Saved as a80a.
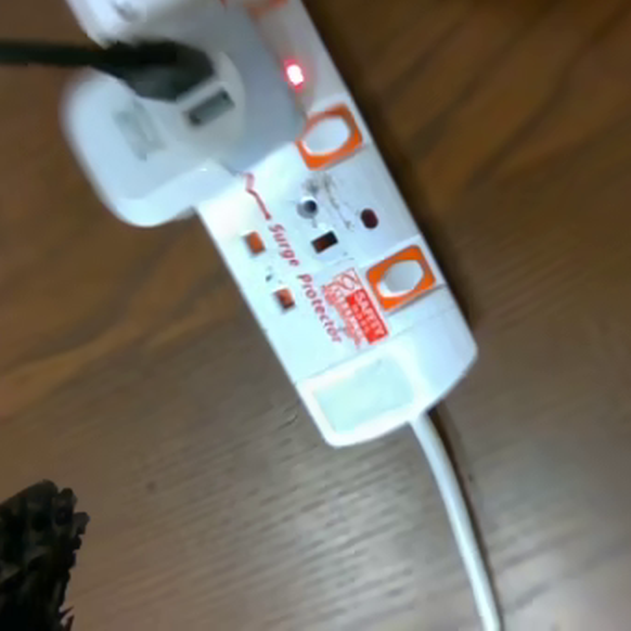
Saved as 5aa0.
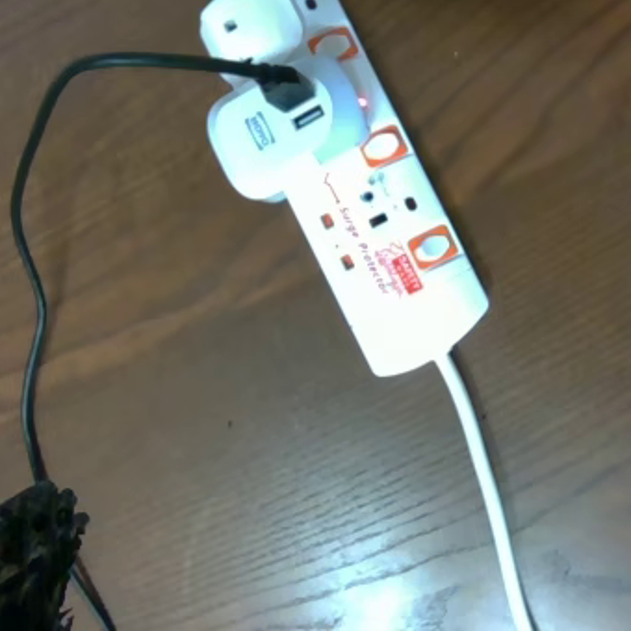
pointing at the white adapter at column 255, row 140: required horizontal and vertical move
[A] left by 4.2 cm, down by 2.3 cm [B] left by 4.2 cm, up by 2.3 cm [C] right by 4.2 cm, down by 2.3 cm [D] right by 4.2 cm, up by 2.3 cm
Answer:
B
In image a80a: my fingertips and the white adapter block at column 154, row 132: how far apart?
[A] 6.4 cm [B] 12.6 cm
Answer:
B
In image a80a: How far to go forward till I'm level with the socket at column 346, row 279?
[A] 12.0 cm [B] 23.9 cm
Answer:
A
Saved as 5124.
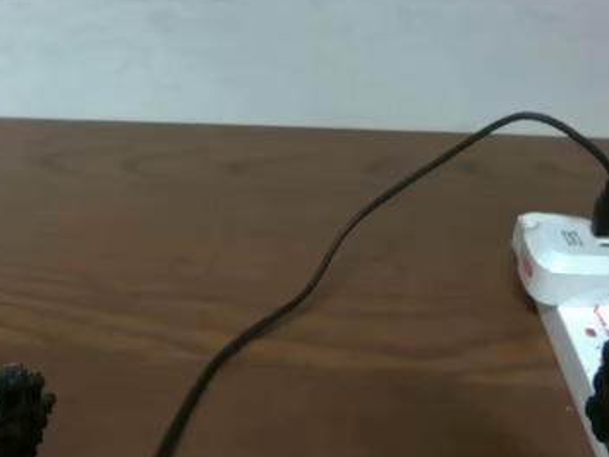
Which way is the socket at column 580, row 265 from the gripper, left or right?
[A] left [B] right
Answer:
B
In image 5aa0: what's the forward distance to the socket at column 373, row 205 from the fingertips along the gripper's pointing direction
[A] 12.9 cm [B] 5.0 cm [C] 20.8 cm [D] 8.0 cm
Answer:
C
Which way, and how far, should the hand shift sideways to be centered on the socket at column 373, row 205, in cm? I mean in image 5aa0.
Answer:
right by 1.1 cm
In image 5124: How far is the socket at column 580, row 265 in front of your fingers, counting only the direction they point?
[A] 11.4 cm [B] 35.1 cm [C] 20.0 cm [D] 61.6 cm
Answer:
C
